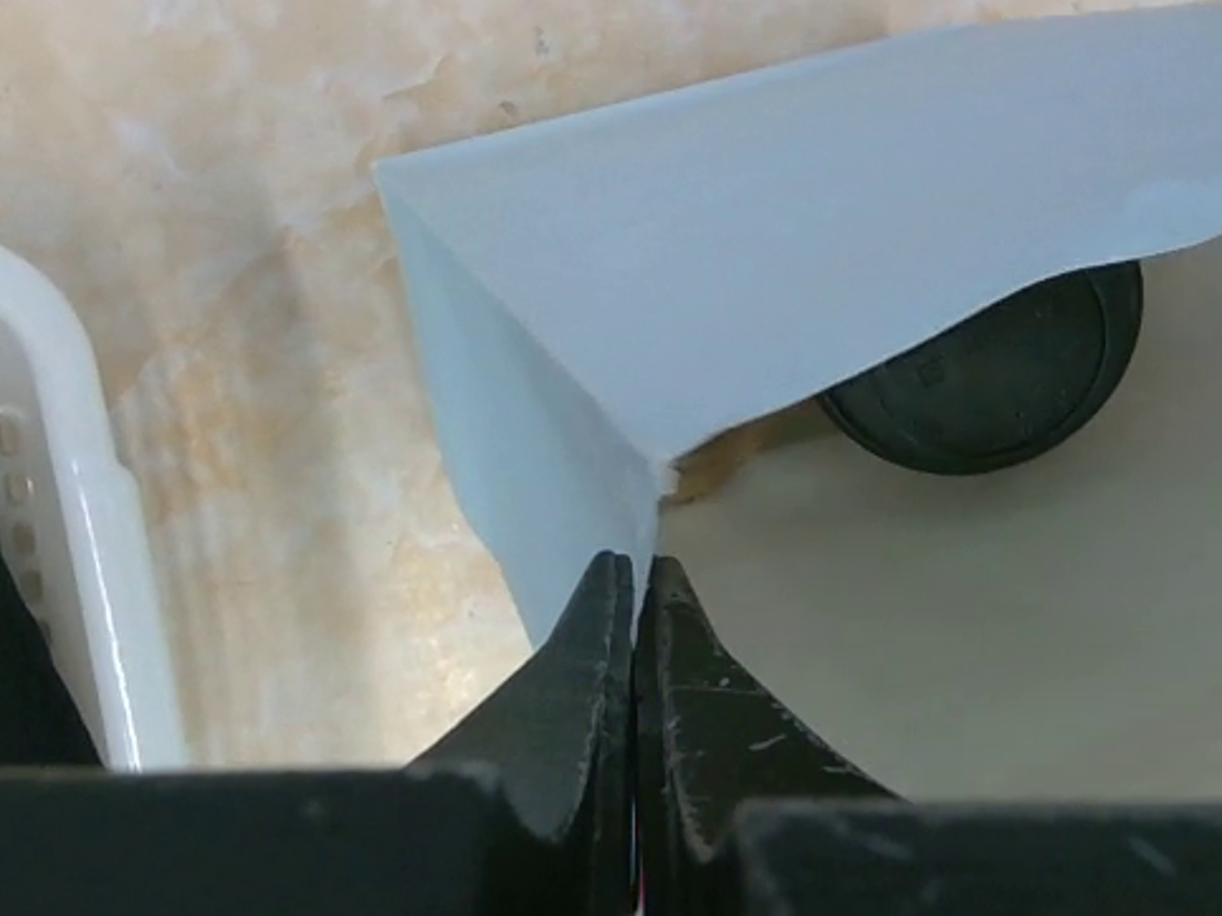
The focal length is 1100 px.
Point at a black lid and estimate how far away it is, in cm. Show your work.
Location: (1003, 383)
Edge pixels: (875, 451), (1140, 315)
Apparent span = sqrt((1140 - 875)**2 + (451 - 315)**2) = 298 px
Real span ~ 7.8 cm
Distance = focal length * real span / apparent span = 1100 * 7.8 / 298 = 28.8 cm
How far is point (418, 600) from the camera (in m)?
0.380
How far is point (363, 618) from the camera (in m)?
0.376
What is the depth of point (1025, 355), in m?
0.287
